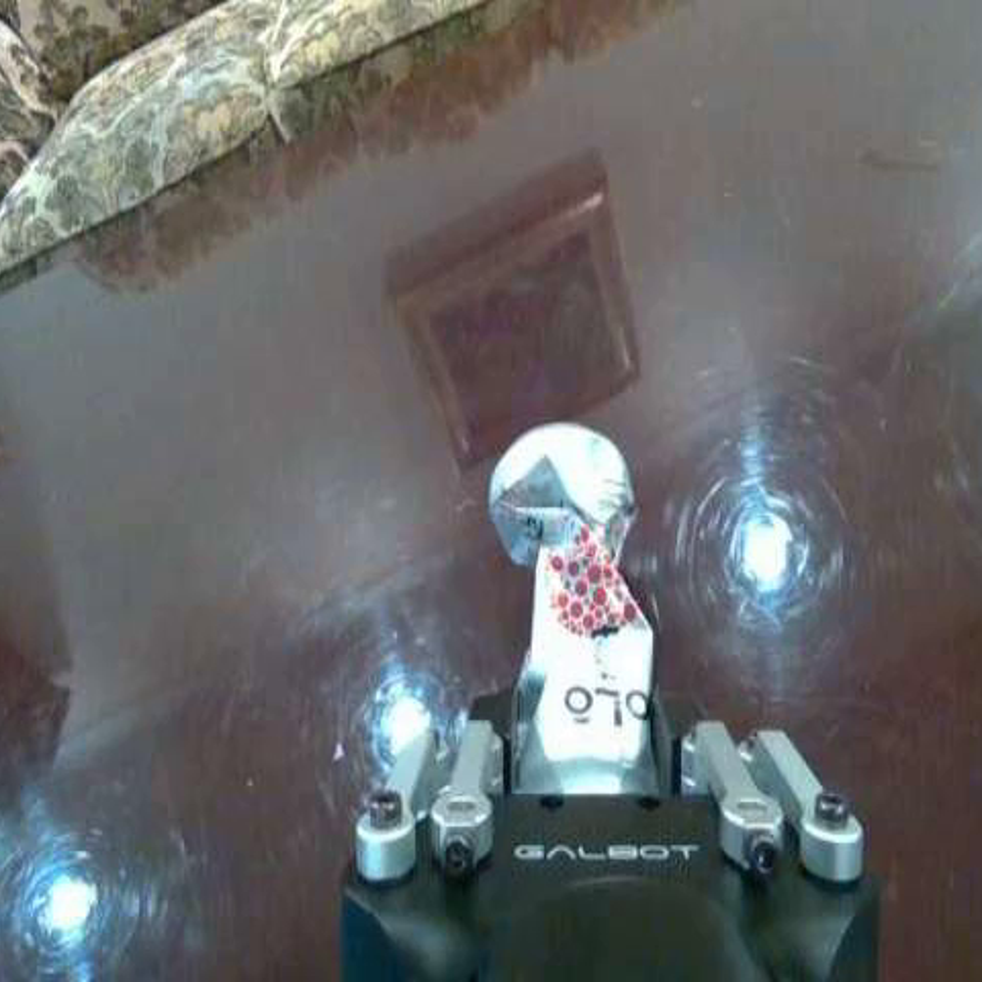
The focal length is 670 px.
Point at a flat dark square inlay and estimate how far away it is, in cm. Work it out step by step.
Location: (526, 338)
Opposite edges: (417, 355), (623, 270)
Apparent size = sqrt((623 - 417)^2 + (355 - 270)^2) = 223 px
Actual size ≈ 13.8 cm
Distance = focal length * actual size / apparent size = 670 * 13.8 / 223 = 41.5 cm
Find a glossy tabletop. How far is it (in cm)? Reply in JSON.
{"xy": [299, 494], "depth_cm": 39.3}
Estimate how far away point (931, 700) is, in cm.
23.8
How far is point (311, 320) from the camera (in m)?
0.490
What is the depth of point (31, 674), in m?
0.378
